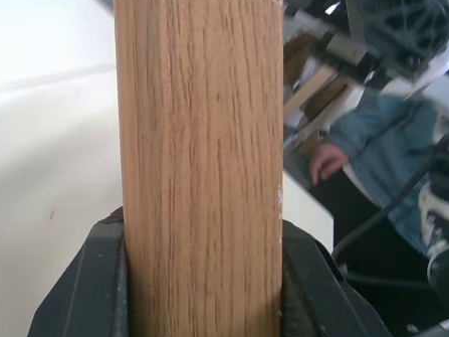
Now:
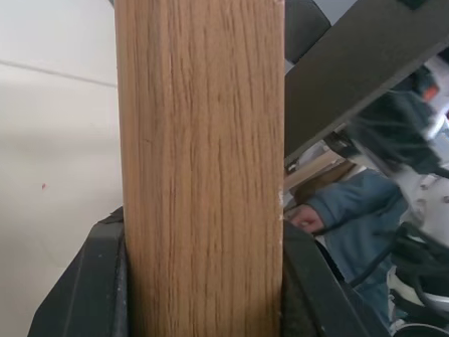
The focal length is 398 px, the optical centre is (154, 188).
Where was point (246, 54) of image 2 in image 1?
moved
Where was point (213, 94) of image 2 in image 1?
moved
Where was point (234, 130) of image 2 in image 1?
moved
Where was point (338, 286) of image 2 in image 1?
on the gripper
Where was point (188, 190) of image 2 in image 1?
moved
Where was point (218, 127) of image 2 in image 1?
moved
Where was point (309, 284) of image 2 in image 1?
on the gripper
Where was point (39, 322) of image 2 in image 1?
on the gripper
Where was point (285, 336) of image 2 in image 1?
on the gripper
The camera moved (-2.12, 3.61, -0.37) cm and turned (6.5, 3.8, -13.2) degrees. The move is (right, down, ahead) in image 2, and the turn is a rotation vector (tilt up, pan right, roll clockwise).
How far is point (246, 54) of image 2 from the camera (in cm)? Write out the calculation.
In image 1: it moved, so can't triangulate
Depth by eye ≈ 7.0 cm
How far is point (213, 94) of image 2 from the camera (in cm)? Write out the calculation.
In image 1: it moved, so can't triangulate
Depth by eye ≈ 7.0 cm
